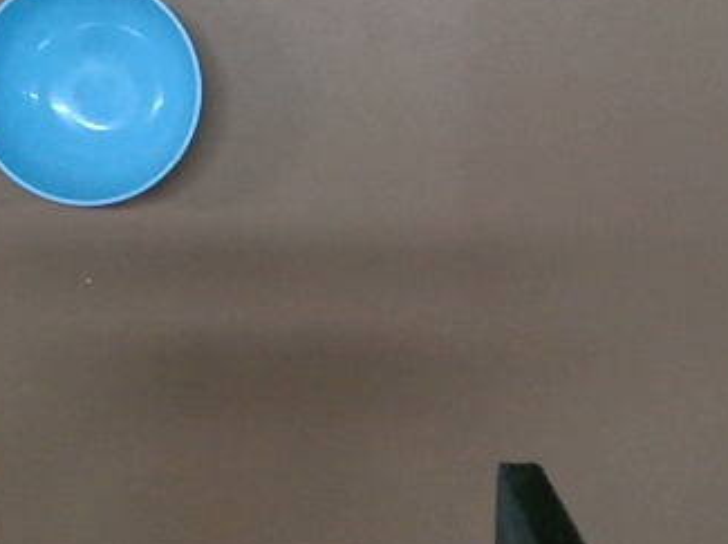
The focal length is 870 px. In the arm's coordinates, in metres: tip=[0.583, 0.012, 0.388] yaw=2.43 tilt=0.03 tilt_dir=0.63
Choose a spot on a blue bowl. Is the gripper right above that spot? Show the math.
Blue bowl: at (84, 72)
Going straight down, the gripper lands at: (287, 179)
Gap right in the image ≈ -0.123 m
Gap up in the image ≈ 0.071 m
Image right, in the arm's axes = (cos(yaw), sin(yaw)) = (cos(2.43), sin(2.43)) = (-0.757, 0.653)
Image up, in the arm's axes = (-sin(yaw), cos(yaw)) = (-0.653, -0.757)
Move = gap right · image right + gap up · image up = -0.123 · (-0.757, 0.653) + 0.071 · (-0.653, -0.757) = (0.047, -0.134) m
Goal = tip + move = (0.583, 0.012) + (0.047, -0.134) = (0.630, -0.122) m
Distance to move = √(0.047² + (-0.134)²) = 0.142 m
Lined up (within 0.02 m)? 0.142 ≥ 0.02, so no
